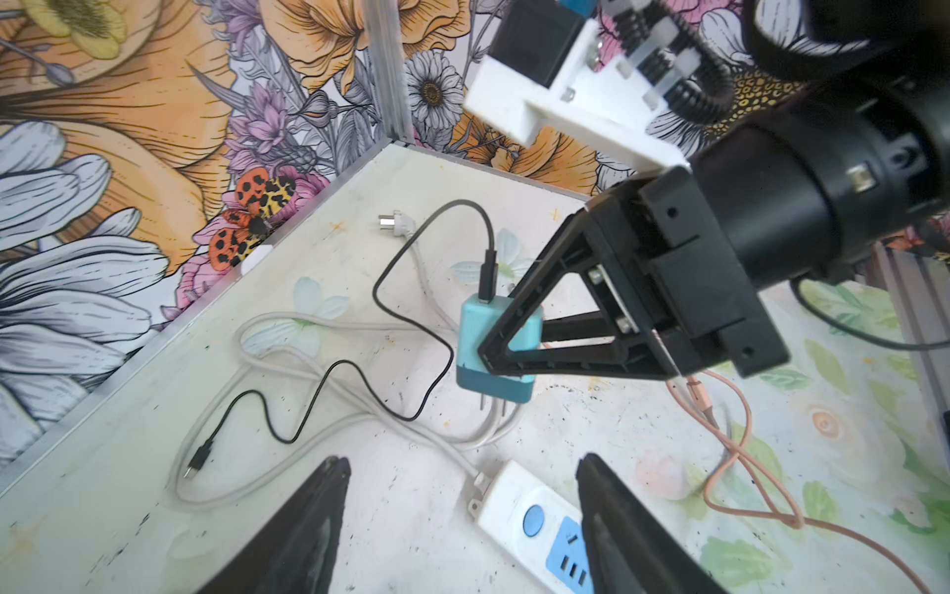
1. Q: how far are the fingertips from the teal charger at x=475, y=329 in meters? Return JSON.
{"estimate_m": 0.080}
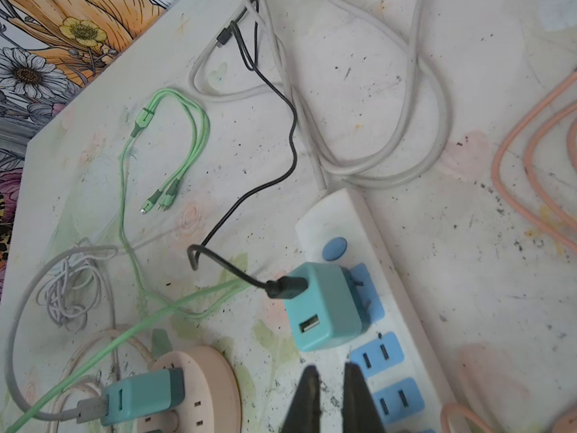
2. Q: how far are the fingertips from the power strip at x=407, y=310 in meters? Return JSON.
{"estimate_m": 0.119}
